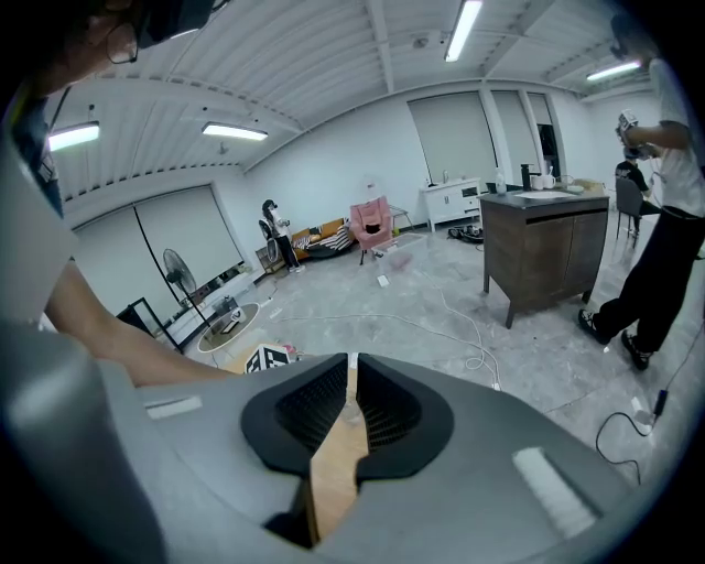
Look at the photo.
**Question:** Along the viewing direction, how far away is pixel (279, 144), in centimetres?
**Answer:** 300.9 cm from the camera.

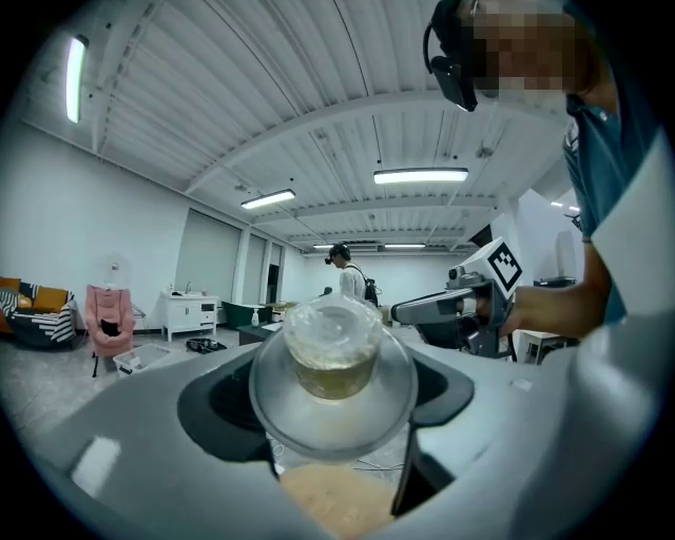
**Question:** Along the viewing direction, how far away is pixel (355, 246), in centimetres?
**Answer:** 544.8 cm from the camera.

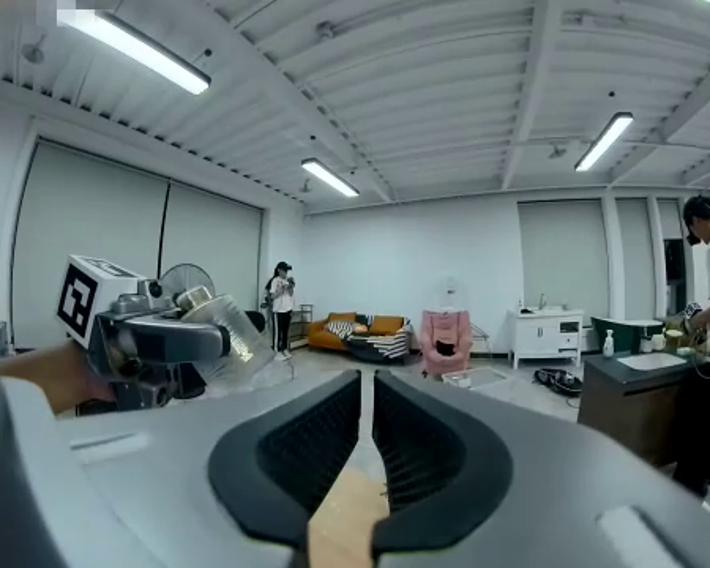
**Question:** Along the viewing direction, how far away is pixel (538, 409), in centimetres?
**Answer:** 184.4 cm from the camera.

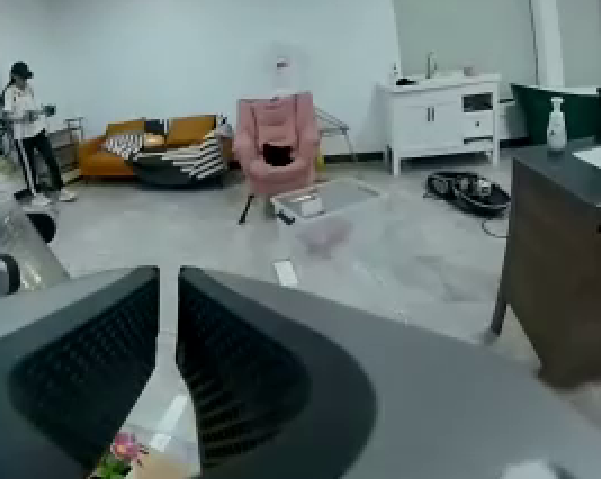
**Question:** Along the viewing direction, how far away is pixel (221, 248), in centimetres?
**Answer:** 230.1 cm from the camera.

